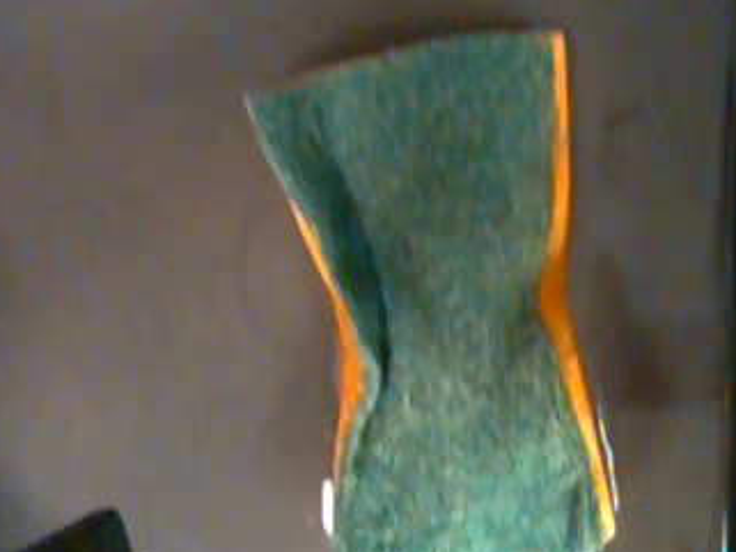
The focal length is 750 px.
### Depth estimate for pixel (542, 117), please. I need it in centimetres. Reply in plain English.
About 12.1 centimetres.

### Are the camera and pixel (549, 298) separated by more than 28 centimetres?
No

### Pixel (322, 259) closer than pixel (90, 379)?
Yes

### What's the camera depth reading for pixel (294, 363), in centimetres? Reply in plain English.
Maybe 16.2 centimetres.

### Is pixel (494, 397) at less than 5 centimetres from the camera?
No

